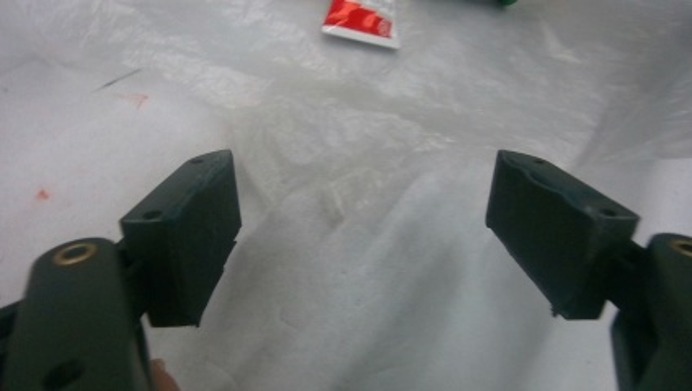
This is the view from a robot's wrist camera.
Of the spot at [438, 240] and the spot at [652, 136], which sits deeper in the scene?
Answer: The spot at [652, 136]
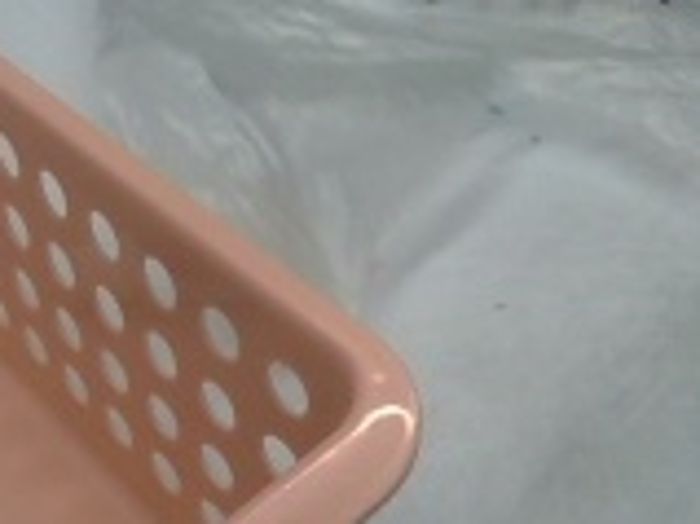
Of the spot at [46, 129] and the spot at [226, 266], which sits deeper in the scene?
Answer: The spot at [46, 129]
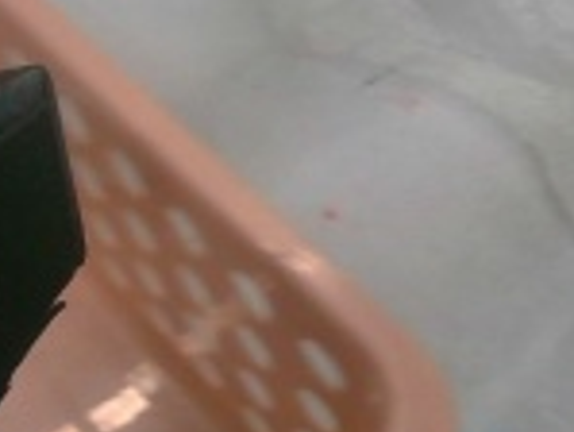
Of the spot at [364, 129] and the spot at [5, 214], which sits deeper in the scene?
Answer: The spot at [364, 129]
